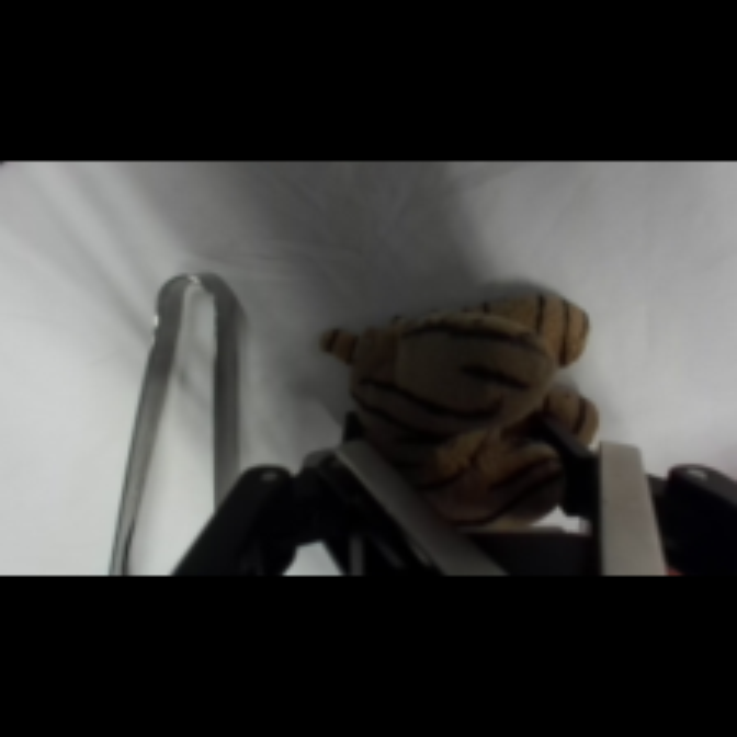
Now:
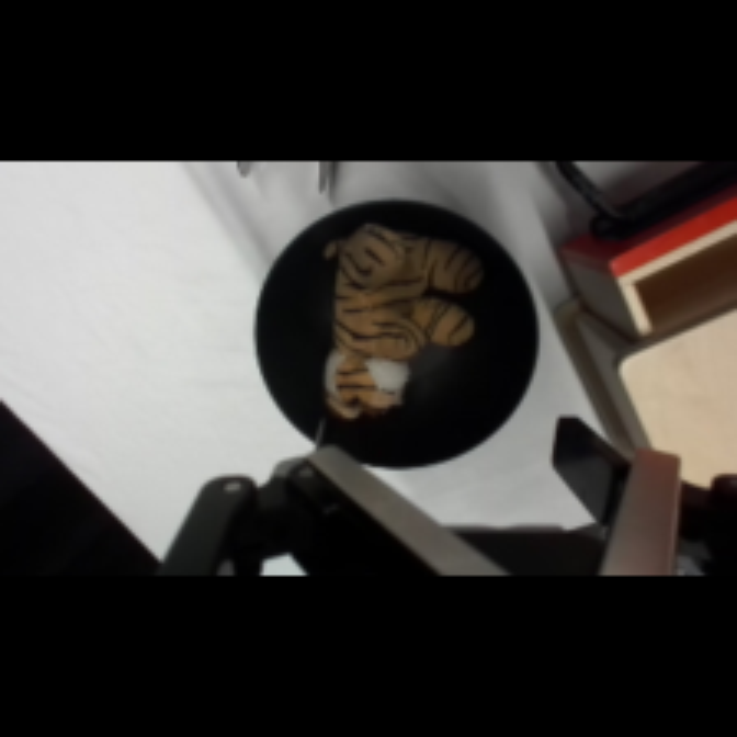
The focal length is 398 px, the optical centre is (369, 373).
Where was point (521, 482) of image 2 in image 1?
out of view
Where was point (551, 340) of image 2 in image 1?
out of view
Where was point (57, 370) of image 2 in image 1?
out of view
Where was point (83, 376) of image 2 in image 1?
out of view
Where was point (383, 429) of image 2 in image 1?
out of view
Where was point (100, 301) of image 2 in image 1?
out of view
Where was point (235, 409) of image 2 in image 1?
out of view
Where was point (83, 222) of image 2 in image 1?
out of view
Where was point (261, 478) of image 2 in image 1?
out of view
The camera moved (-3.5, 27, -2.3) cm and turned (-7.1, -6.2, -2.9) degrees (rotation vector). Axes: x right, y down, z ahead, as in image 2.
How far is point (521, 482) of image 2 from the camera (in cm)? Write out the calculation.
In image 1: out of view, so can't triangulate
Depth ≈ 34.5 cm
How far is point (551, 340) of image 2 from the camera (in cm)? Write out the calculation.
In image 1: out of view, so can't triangulate
Depth ≈ 29.2 cm
